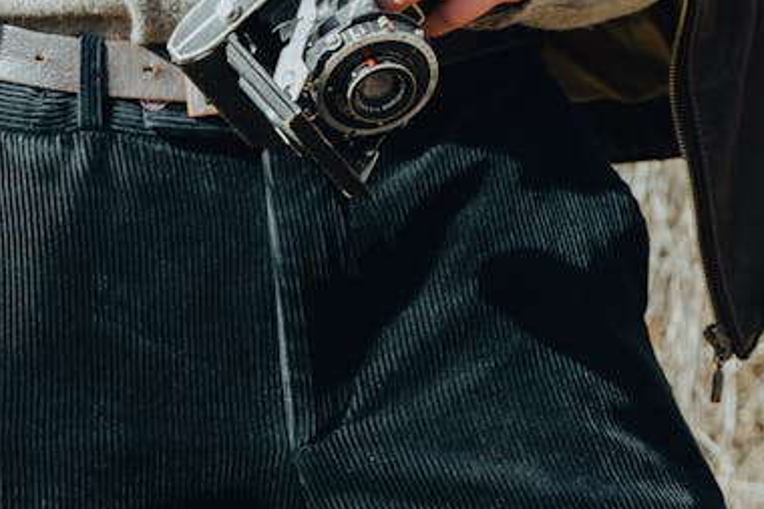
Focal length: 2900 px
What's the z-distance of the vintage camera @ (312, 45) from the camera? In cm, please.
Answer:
111.2cm
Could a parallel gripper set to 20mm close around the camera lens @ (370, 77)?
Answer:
no
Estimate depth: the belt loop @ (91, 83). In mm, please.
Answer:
1208mm
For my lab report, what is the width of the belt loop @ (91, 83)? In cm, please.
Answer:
1.2cm
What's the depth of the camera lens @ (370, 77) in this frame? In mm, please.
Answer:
1109mm
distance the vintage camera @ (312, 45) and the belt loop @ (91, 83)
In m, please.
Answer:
0.134m
